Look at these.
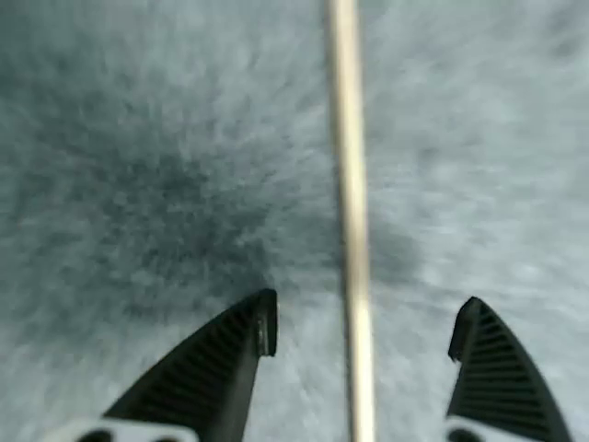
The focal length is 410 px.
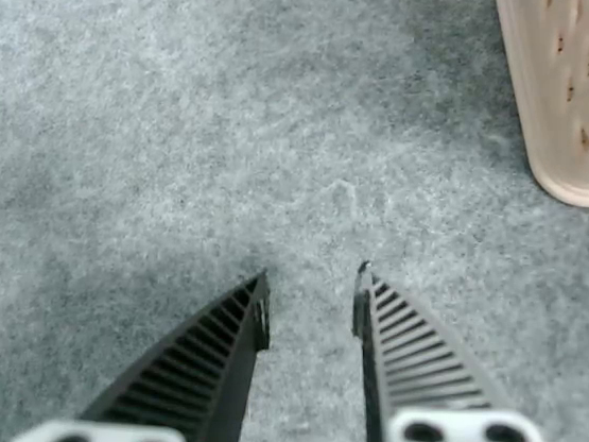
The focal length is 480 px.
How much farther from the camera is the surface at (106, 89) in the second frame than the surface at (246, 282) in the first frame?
3.4 inches
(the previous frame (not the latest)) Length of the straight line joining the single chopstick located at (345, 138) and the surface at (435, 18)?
1.9 inches
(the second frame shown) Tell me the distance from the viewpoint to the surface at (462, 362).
3.6 inches
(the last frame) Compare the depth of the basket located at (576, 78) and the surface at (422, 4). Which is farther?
The surface at (422, 4)
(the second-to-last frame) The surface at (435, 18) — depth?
5.0 inches
